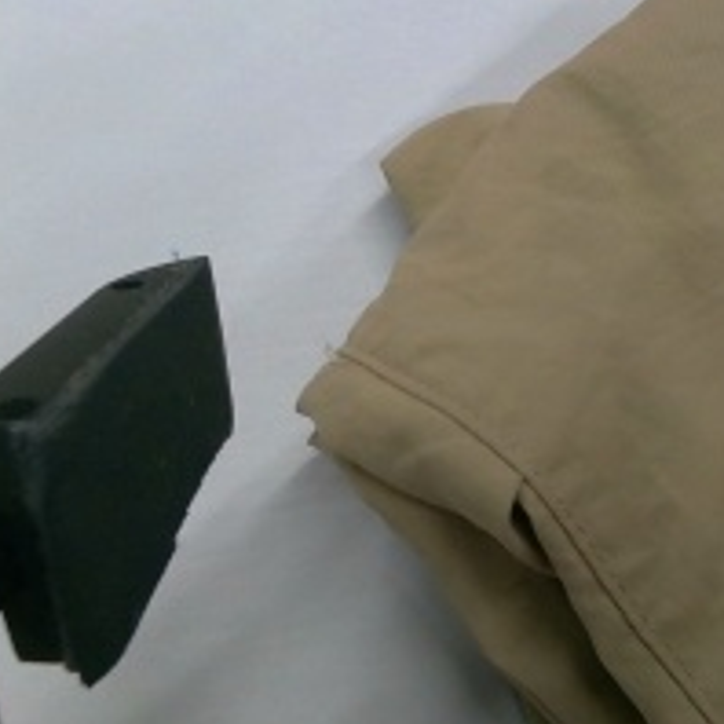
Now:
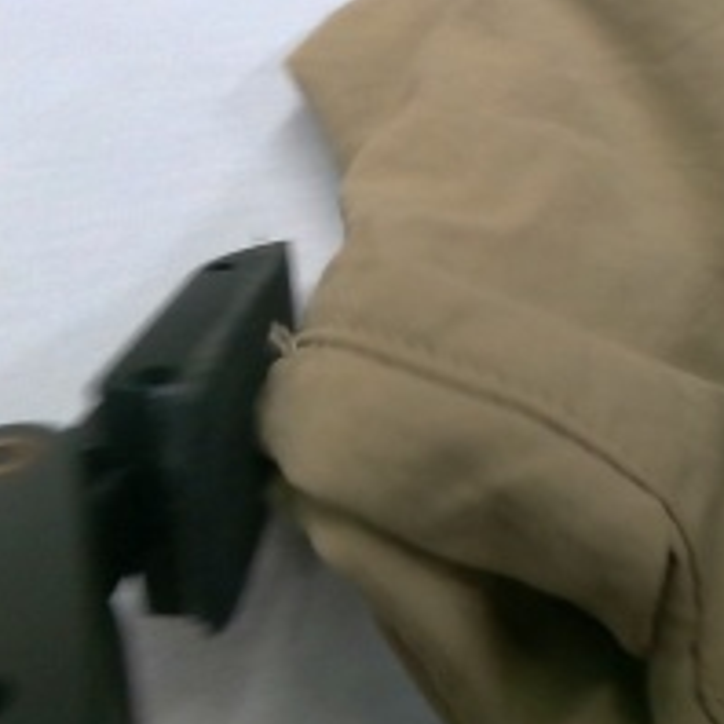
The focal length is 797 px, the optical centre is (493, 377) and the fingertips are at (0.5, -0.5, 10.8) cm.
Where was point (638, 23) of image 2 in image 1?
[627, 110]
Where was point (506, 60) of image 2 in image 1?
[537, 147]
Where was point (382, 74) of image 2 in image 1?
[447, 164]
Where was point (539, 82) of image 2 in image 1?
[559, 161]
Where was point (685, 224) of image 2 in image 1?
[669, 273]
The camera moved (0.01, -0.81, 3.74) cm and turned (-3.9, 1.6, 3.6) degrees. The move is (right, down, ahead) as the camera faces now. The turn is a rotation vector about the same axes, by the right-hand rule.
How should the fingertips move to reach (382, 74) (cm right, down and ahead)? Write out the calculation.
Same point in image 1: (447, 164)
Lens distortion: small
With the camera's turn undone = (447, 164) rotated by (3.9, -1.6, -3.6) degrees = (408, 108)
Parallax in y = 108 - 74 = 34 px
Pixels from centre = 108 - 377 = -269 px
Depth = (focal length * move down - pixels from centre * move ahead) / parallax = (797 * (-0.81) - (-269) * 3.74) / 34 = (-645.57 - (-1006.06)) / 34 = 360.49 / 34 = 10.6 cm
Right of the camera = (x - centre x) * depth / focal length = (382 - 493) * 10.6 / 797 = -1.5 cm
Down from the camera = (y - centre y) * depth / focal length = (74 - 377) * 10.6 / 797 = -4.0 cm
From the fingertips = (right, down, depth) - fingertips = (-1.5, -4.0, 10.6) - (0.5, -0.5, 10.8) = (-2.0, -3.5, -0.2) cm
Is that point where the fingertips would close? no
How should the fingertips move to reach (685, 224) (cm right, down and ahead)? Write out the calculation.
Same point in image 1: (669, 273)
Lens distortion: small
With the camera's turn undone = (669, 273) rotated by (3.9, -1.6, -3.6) degrees = (639, 208)
Parallax in x = 639 - 685 = -46 px
Pixels from centre = 639 - 493 = 146 px
Depth = (focal length * move right - pixels from centre * move ahead) / parallax = (797 * 0.01 - 146 * 3.74) / (-46) = (7.97 - 546.04) / (-46) = -538.07 / (-46) = 11.7 cm
Right of the camera = (x - centre x) * depth / focal length = (685 - 493) * 11.7 / 797 = 2.8 cm
Down from the camera = (y - centre y) * depth / focal length = (224 - 377) * 11.7 / 797 = -2.2 cm
From the fingertips = (right, down, depth) - fingertips = (2.8, -2.2, 11.7) - (0.5, -0.5, 10.8) = (2.3, -1.7, 0.9) cm
Is that point where the fingertips would close? maybe
